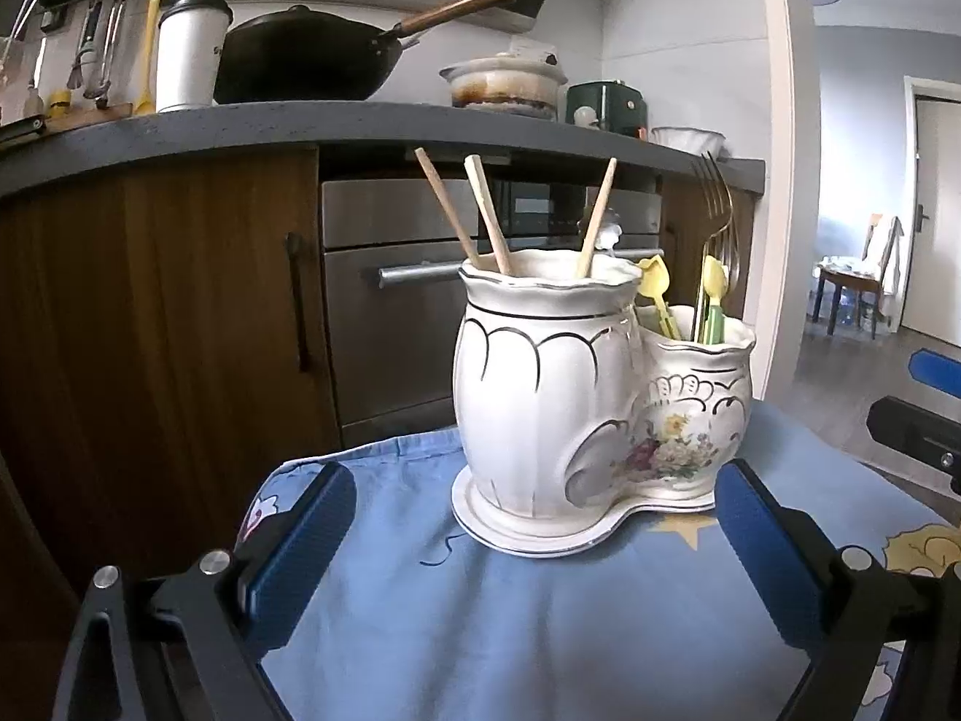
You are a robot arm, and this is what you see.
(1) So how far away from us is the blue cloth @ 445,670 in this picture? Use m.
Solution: about 0.149 meters
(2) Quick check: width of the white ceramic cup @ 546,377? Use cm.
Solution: about 8.4 centimeters
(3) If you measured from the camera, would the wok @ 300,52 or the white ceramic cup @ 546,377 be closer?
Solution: the white ceramic cup
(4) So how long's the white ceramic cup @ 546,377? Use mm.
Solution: about 152 millimeters
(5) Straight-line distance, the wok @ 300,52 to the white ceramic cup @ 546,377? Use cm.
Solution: about 60.9 centimeters
